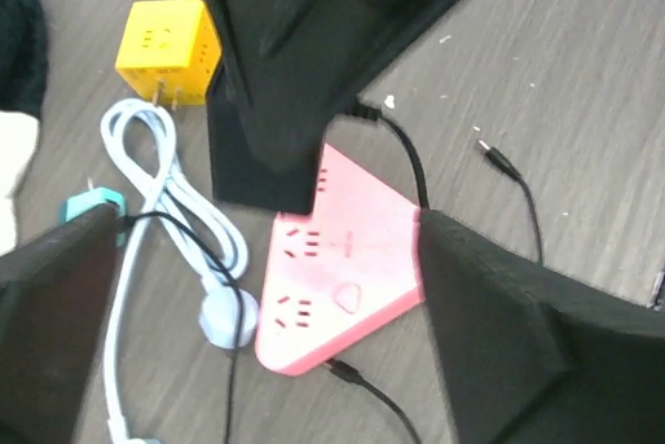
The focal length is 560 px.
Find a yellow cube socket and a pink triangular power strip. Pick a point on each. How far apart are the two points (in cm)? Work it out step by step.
Yellow cube socket: pixel (167, 60), depth: about 39.6 cm
Pink triangular power strip: pixel (342, 277), depth: about 32.5 cm
Difference in the image plane: about 18.0 cm
Depth difference = 39.6 - 32.5 = 7.1 cm
Straight-line distance = sqrt(difference in the image plane^2 + depth difference^2) = sqrt(18.0^2 + 7.1^2) = 19.3 cm
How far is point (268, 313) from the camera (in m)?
0.334
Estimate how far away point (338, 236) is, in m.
0.336
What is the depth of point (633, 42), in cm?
37.6
